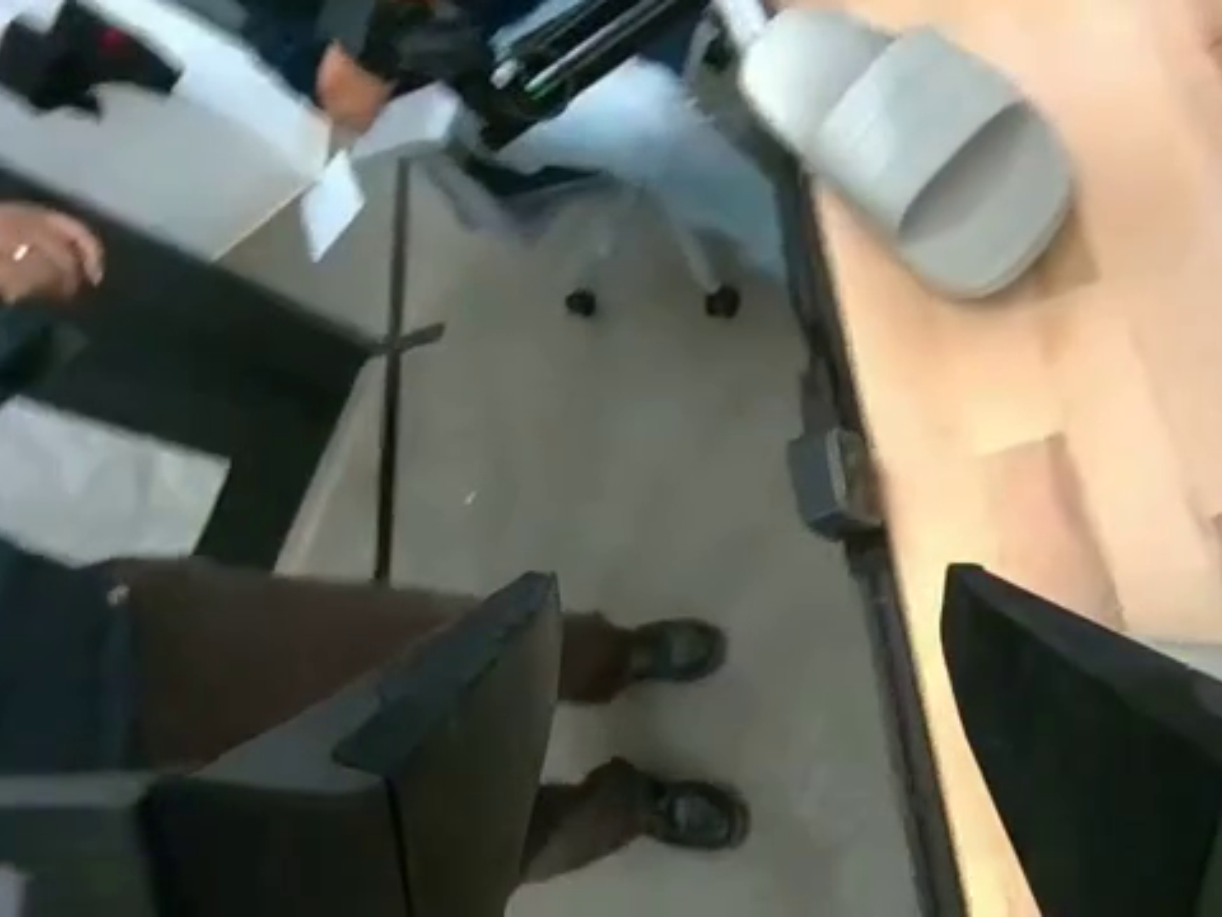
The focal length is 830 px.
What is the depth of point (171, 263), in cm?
191.6
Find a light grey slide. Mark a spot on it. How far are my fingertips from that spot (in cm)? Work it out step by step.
Where the fingertips would meet: at (763, 601), depth: about 10.9 cm
Light grey slide: at (912, 128), depth: about 42.1 cm
Forward = object depth - fingertip depth = 42.1 - 10.9 = 31.2 cm
Right of the fingertips: about 10.7 cm
Down from the fingertips: about -18.7 cm
Straight-line distance = sqrt(forward^2 + right^2 + down^2) = sqrt(31.2^2 + 10.7^2 + (-18.7)^2) = 37.9 cm
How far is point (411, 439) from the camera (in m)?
2.131
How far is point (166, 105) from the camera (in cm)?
246.3
